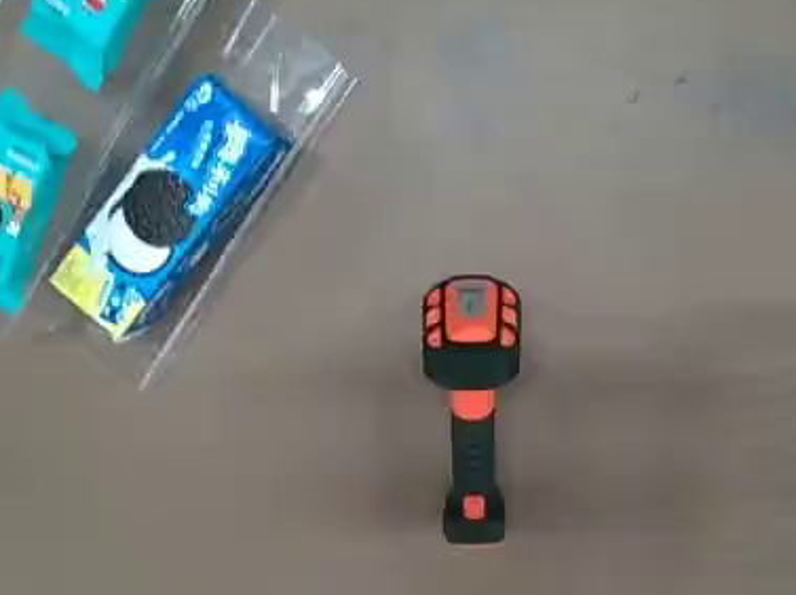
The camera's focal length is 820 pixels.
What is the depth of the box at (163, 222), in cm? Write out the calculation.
True size ≈ 17.7 cm
Opposite edges: (91, 317), (250, 109)
Size in the image = √((250 − 91)² + (317 − 109)²) = 262 px
Distance = focal length × true size / size in the image = 820 × 17.7 / 262 = 55.4 cm
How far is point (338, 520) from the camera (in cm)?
68.7
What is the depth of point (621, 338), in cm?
64.4
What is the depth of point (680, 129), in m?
0.60
